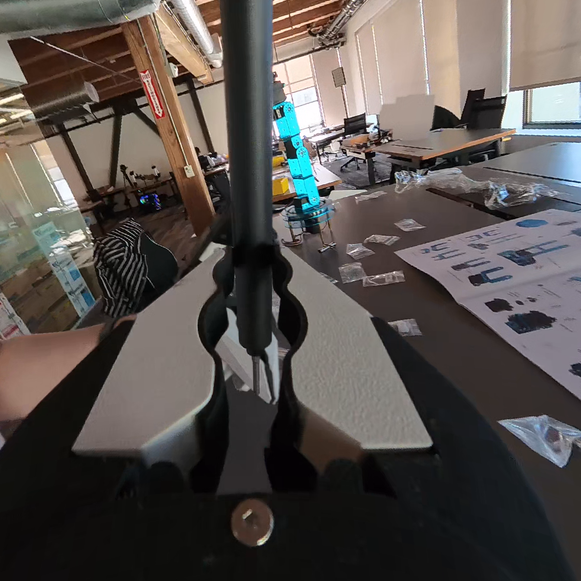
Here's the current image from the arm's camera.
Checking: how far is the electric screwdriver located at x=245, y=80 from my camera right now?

Around 10.6 cm.

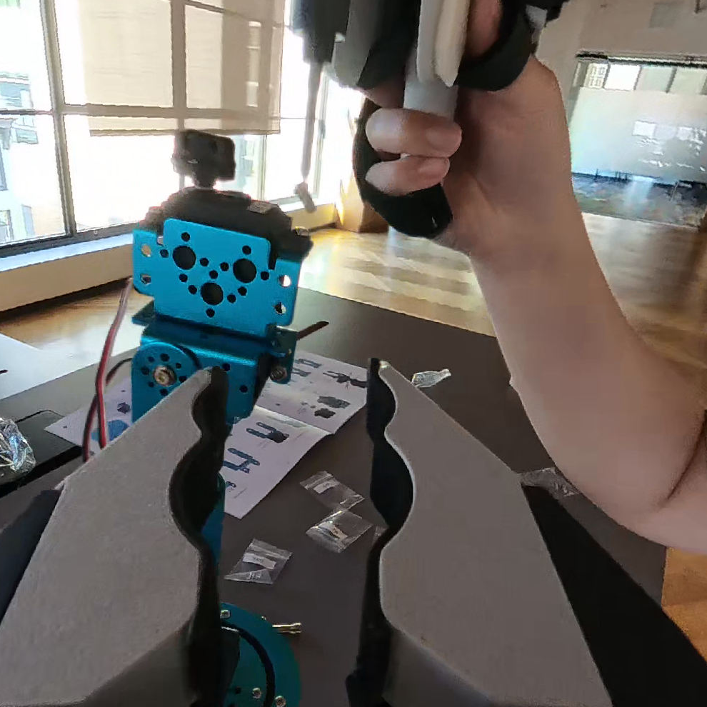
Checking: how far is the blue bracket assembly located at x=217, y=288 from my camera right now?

Around 20.0 cm.

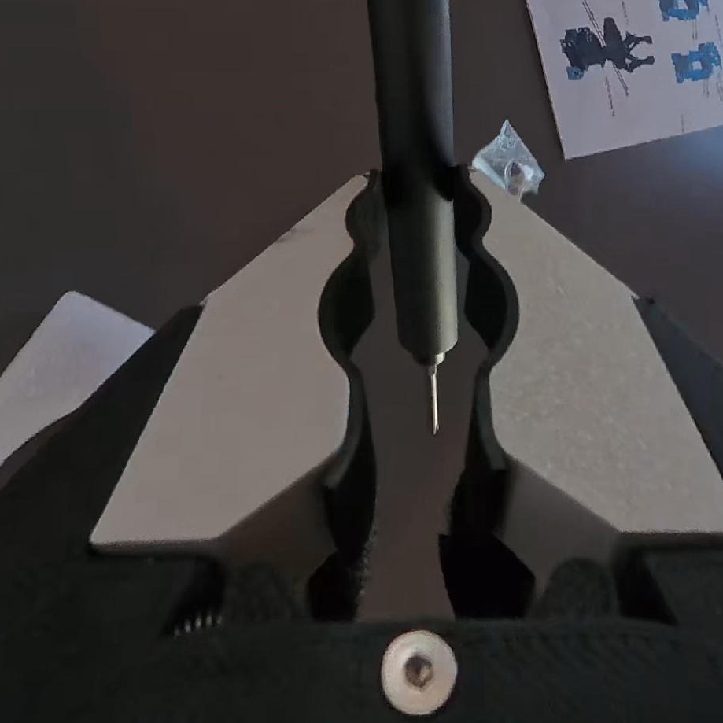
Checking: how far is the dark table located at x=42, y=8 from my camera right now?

Around 20.2 cm.

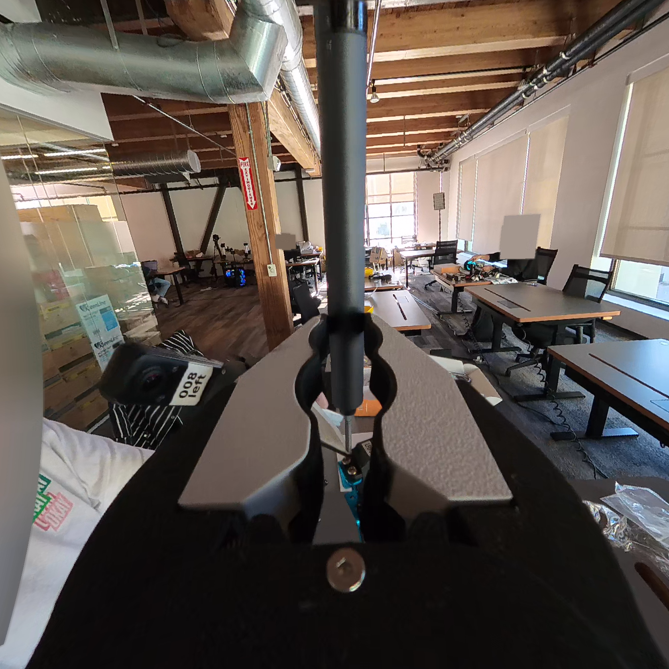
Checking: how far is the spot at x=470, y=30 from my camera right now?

Around 339.7 cm.

